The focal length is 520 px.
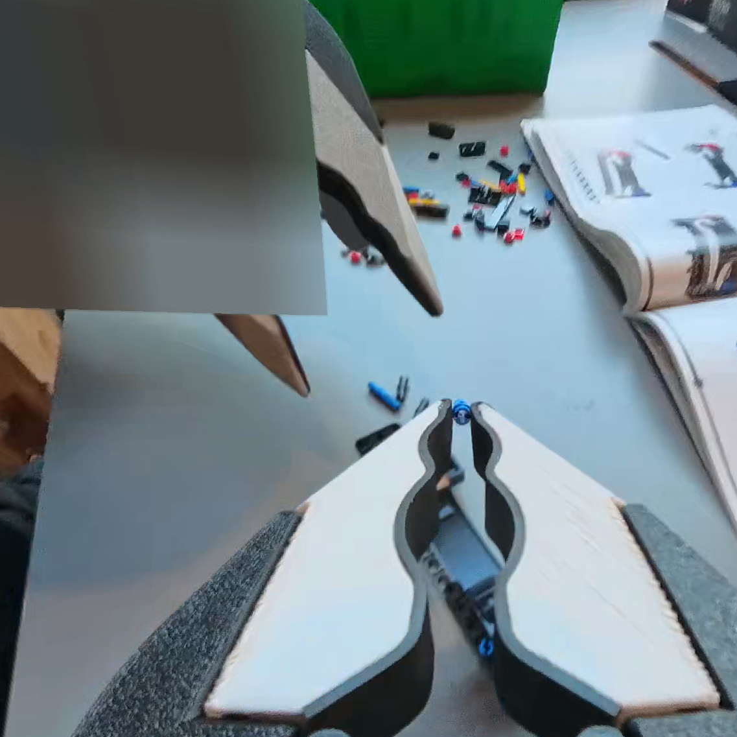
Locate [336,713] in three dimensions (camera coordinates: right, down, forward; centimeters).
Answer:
(-0.4, 4.2, 5.9)

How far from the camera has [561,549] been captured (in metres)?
0.078

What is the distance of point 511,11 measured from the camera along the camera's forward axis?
50.0cm

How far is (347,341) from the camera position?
1.096 ft

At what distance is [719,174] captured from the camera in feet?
1.293

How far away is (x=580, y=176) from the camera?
0.391 m

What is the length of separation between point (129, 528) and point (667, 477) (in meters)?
0.262

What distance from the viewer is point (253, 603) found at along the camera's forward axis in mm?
76

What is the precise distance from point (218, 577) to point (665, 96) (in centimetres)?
61.4

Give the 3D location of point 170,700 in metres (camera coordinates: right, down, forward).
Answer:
(-0.024, 0.041, 0.063)

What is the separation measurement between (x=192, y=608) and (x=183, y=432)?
0.234 meters

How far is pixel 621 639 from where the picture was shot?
61 millimetres

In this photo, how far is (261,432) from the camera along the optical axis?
0.960 feet

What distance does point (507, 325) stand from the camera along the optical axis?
32.6 centimetres

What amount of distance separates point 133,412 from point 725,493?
312 mm

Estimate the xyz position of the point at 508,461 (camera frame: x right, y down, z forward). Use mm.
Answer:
(30, 20, 104)
